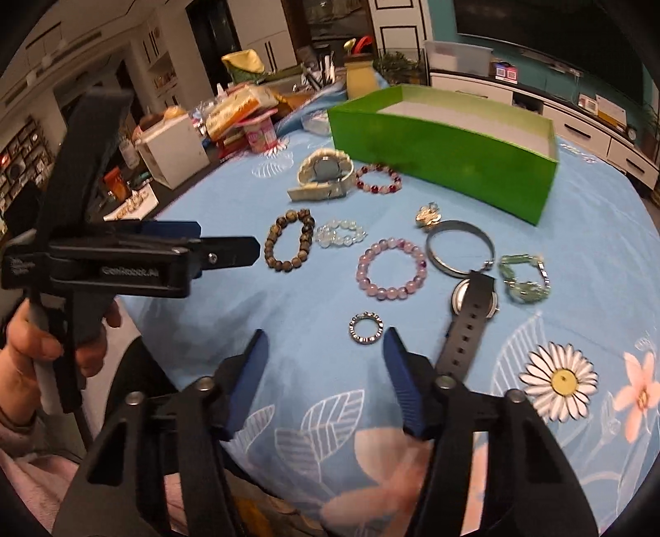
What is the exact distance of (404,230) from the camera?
0.215 metres

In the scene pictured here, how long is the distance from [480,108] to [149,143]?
1.849 ft

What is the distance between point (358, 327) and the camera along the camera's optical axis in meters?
0.165

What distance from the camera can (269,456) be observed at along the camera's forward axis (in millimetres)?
117

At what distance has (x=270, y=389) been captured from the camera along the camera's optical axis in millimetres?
146

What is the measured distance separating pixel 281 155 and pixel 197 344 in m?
0.313

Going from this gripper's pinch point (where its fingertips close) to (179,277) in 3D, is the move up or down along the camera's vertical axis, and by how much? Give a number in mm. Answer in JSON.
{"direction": "up", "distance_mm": 33}

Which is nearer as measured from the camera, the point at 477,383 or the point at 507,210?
the point at 477,383

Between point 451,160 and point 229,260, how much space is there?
22.3cm

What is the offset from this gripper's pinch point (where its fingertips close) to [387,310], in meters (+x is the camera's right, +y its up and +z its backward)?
(0.041, 0.009, -0.039)

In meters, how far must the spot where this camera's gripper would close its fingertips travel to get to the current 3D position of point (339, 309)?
0.048

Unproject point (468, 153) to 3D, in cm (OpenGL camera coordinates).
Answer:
(13.6, 11.0, -19.7)

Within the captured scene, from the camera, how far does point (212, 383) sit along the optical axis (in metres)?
0.075

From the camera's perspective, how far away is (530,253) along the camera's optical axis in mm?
170

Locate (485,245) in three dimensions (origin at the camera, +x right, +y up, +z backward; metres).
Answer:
(0.135, 0.020, -0.185)

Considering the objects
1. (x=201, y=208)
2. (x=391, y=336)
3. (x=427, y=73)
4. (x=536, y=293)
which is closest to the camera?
(x=391, y=336)

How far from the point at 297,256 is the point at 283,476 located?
0.168 metres

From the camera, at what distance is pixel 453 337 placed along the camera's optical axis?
119 mm

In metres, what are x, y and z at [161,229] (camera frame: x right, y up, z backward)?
(-0.143, 0.034, -0.186)

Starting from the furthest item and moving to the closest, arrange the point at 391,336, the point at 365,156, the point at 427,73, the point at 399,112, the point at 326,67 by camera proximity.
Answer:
the point at 427,73 → the point at 326,67 → the point at 399,112 → the point at 365,156 → the point at 391,336

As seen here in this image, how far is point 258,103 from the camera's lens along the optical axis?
1.155ft

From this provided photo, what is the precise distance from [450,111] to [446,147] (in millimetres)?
209

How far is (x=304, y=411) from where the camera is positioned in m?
0.134

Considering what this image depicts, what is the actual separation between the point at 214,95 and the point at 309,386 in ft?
13.578

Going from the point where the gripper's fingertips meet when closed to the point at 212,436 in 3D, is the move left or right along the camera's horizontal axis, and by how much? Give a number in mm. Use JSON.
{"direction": "left", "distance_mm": 34}

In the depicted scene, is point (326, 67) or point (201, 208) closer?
point (201, 208)

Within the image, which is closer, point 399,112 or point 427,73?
point 399,112
